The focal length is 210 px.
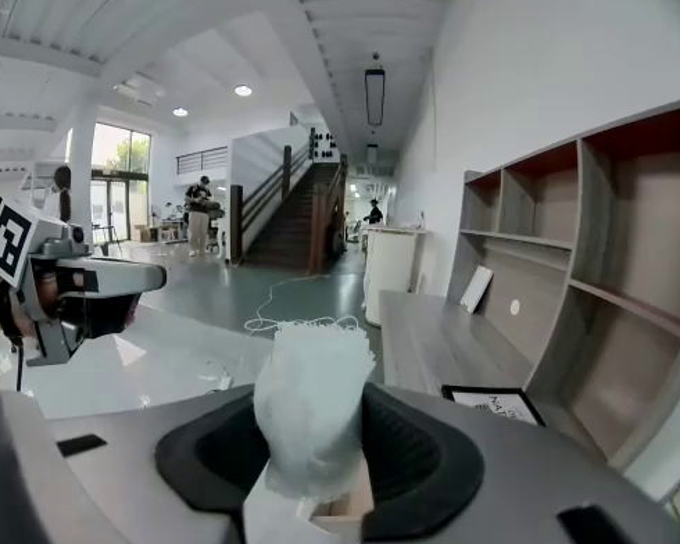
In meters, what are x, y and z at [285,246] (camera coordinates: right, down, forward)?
(-0.945, -0.451, 3.529)

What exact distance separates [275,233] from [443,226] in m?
3.087

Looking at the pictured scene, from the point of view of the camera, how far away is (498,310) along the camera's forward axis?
70.3 centimetres

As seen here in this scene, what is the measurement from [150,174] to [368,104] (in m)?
8.067

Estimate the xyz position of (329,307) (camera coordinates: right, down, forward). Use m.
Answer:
(-0.093, 0.323, 1.885)

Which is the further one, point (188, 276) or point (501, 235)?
point (188, 276)

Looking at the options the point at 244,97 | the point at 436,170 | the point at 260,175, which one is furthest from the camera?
the point at 244,97

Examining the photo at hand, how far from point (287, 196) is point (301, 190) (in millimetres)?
384

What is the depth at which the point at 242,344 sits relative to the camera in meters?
1.278

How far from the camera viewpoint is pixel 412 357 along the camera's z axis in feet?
1.676

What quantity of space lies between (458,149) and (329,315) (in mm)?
1531

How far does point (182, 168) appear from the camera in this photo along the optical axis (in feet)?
20.864

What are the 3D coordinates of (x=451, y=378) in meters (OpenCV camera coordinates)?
(0.266, 0.245, 0.432)

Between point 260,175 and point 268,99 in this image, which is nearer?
point 260,175

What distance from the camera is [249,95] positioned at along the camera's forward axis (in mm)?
4958

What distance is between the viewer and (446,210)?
1.402 m

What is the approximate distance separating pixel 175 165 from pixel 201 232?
17.579ft

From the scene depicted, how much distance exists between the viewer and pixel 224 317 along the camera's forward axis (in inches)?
58.24

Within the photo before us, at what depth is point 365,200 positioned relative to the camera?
6.300m

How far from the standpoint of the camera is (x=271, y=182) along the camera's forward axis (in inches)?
162.25

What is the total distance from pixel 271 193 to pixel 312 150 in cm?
330.3

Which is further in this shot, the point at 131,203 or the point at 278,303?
the point at 131,203

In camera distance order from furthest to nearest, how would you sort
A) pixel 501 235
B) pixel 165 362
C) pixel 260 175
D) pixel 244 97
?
pixel 244 97 → pixel 260 175 → pixel 165 362 → pixel 501 235
